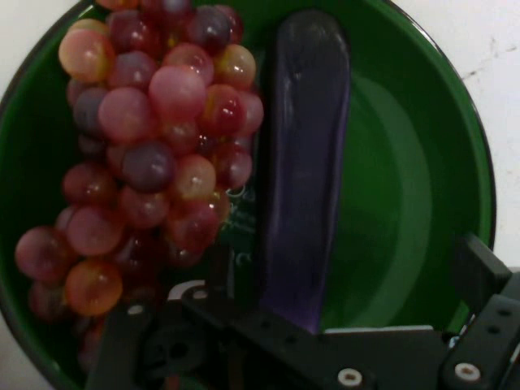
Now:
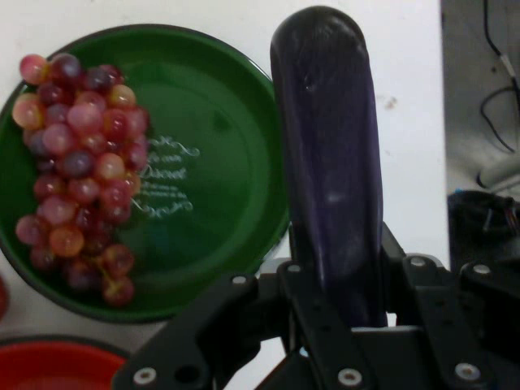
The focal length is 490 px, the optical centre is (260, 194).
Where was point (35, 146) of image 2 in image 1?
[83, 114]
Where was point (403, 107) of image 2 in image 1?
out of view
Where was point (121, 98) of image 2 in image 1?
[236, 68]
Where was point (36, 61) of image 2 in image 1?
out of view
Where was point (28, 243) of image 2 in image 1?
[31, 275]
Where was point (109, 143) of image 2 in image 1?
[200, 137]
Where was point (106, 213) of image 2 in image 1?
[168, 249]
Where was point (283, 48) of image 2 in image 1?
moved
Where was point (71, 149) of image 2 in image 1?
[142, 138]
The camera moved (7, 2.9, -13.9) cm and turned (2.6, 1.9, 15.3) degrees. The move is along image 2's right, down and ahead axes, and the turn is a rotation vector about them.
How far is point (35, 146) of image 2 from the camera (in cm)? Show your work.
In image 1: (83, 114)
Lens distortion: small
Without the rotation = (83, 114) rotated by (-2.6, -1.9, -15.3) degrees = (53, 188)
Parallax in y = 188 - 146 = 42 px
Pixels from centre = 188 - 194 = -6 px
Depth = (focal length × move down - pixels from centre × move ahead) / parallax = (490 × 2.9 - (-6) × (-13.9)) / 42 = (1421 - 83.4) / 42 = 1337.6 / 42 = 31.8 cm
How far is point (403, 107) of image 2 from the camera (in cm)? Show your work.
In image 1: out of view, so can't triangulate
Estimated depth ≈ 40.9 cm
